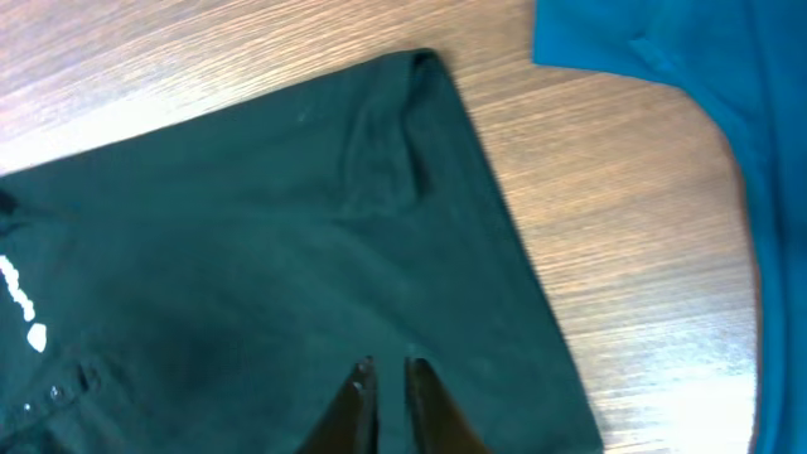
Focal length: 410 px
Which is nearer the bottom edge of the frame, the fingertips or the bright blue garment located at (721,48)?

the fingertips

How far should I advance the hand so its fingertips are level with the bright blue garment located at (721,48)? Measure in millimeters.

198

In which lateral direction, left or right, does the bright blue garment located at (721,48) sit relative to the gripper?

right

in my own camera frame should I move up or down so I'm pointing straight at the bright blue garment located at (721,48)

up

